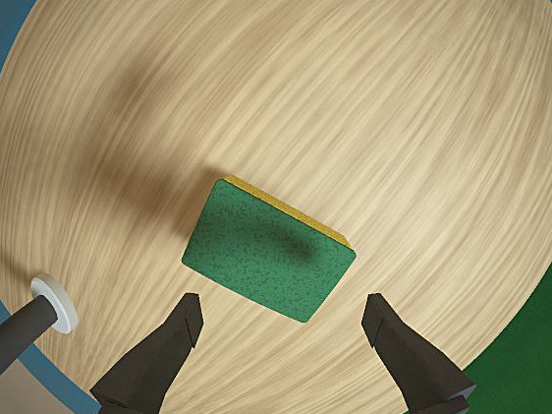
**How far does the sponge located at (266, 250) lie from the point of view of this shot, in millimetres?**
~142 mm.

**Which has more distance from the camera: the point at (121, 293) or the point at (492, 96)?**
The point at (121, 293).

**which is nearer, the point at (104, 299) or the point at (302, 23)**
The point at (302, 23).

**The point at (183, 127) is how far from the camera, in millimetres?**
~161 mm.

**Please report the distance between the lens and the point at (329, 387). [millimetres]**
~217 mm.

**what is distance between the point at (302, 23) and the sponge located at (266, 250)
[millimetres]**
~165 mm.

